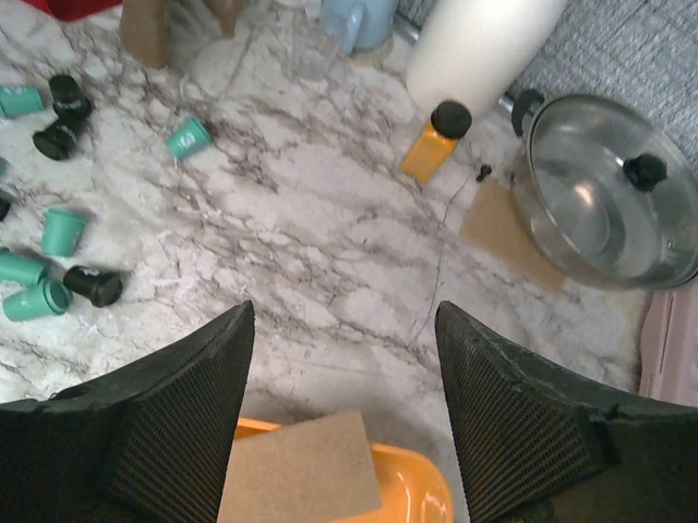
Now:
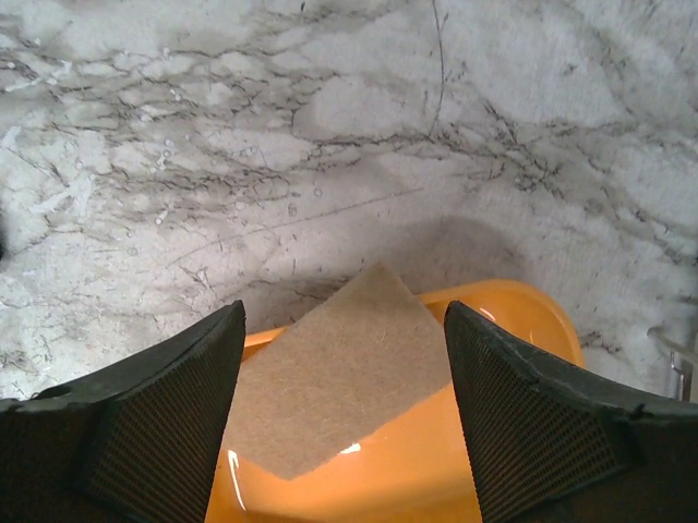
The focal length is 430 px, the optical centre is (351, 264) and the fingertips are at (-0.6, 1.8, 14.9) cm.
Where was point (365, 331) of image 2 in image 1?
[329, 449]
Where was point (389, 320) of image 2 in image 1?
[346, 449]
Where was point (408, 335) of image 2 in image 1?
[353, 464]
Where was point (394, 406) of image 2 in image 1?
[320, 515]
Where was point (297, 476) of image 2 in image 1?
out of view
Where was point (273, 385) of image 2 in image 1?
[256, 460]
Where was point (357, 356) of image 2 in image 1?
[316, 464]
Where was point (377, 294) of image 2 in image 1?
[346, 428]
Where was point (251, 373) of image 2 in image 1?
[249, 445]
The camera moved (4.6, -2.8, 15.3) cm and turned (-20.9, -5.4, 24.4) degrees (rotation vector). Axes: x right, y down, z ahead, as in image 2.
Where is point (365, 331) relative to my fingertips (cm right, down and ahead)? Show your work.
Match in image 1: (329, 449)
Lens distortion: small
Without the rotation = (329, 449) rotated by (20.9, 5.4, -24.4) degrees = (410, 272)
Disparity in y = 272 - 331 = -59 px
Pixels from centre = 272 - 264 = 8 px
Depth = (focal length * move down - pixels from centre * move ahead) / disparity = (430 * (-2.8) - 8 * 15.3) / (-59) = (-1204 - 122.4) / (-59) = -1326.4 / (-59) = 22.5 cm
Right of the camera = (x - centre x) * depth / focal length = (365 - 351) * 22.5 / 430 = 0.7 cm
Down from the camera = (y - centre y) * depth / focal length = (331 - 264) * 22.5 / 430 = 3.5 cm
From the fingertips = (right, down, depth) - fingertips = (0.7, 3.5, 22.5) - (-0.6, 1.8, 14.9) = (1.3, 1.7, 7.6) cm
Between the fingers? no
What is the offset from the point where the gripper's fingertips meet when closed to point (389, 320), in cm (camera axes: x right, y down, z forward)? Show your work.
Match in image 1: (346, 449)
Lens distortion: small
Without the rotation = (346, 449) rotated by (20.9, 5.4, -24.4) degrees = (425, 266)
Disparity in y = 266 - 320 = -54 px
Pixels from centre = 266 - 264 = 2 px
Depth = (focal length * move down - pixels from centre * move ahead) / disparity = (430 * (-2.8) - 2 * 15.3) / (-54) = (-1204 - 30.6) / (-54) = -1234.6 / (-54) = 22.9 cm
Right of the camera = (x - centre x) * depth / focal length = (389 - 351) * 22.9 / 430 = 2.0 cm
Down from the camera = (y - centre y) * depth / focal length = (320 - 264) * 22.9 / 430 = 3.0 cm
From the fingertips = (right, down, depth) - fingertips = (2.0, 3.0, 22.9) - (-0.6, 1.8, 14.9) = (2.6, 1.2, 8.0) cm
Between the fingers? no
